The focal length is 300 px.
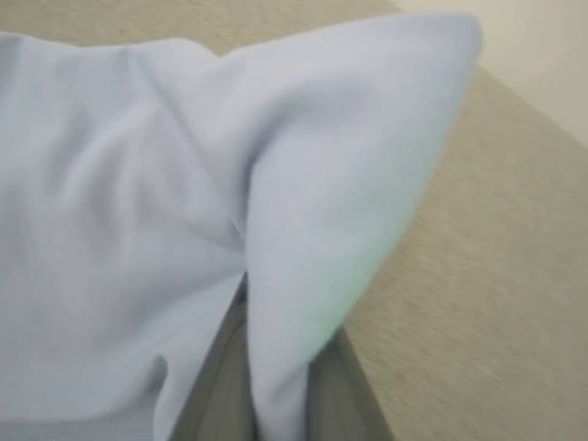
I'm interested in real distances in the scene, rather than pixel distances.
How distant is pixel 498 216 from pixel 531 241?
0.035 metres

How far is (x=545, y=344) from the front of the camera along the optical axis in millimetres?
215

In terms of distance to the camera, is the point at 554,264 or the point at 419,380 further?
the point at 554,264

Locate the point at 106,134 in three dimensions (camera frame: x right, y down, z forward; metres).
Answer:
(-0.086, -0.039, 0.133)

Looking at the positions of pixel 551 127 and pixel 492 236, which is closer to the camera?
pixel 492 236

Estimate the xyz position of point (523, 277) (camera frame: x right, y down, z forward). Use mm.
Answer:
(170, 43, 226)

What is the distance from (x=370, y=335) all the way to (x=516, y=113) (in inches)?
10.76

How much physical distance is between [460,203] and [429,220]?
0.116 ft

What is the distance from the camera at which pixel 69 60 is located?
14.0 cm

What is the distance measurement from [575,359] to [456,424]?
12.1cm

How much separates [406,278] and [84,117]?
0.199 m

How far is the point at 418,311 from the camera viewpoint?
0.190 metres

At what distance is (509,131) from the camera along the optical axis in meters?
0.282

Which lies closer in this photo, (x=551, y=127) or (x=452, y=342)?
(x=452, y=342)

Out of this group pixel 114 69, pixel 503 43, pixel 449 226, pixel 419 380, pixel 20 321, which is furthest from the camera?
pixel 503 43

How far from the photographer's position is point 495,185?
0.814ft

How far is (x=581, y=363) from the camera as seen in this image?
22.2cm

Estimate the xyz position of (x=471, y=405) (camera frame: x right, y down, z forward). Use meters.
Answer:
(0.109, 0.113, 0.184)

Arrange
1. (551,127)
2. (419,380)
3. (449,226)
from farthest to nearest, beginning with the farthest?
(551,127) → (449,226) → (419,380)

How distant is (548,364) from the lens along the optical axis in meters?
0.211

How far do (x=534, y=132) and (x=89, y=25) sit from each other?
1.274 feet

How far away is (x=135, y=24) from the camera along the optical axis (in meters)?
0.197

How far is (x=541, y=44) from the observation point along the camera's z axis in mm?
367
